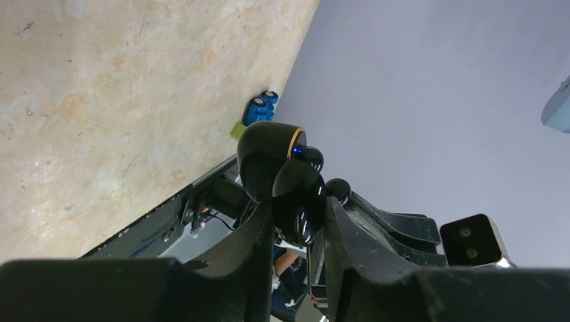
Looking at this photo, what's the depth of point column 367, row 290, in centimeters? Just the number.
5.3
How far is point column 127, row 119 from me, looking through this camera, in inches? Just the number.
11.6
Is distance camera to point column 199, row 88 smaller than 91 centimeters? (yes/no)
Yes
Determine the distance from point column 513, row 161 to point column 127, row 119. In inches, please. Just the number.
30.5
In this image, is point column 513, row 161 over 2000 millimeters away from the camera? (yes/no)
No
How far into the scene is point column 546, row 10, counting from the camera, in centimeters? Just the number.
58.8
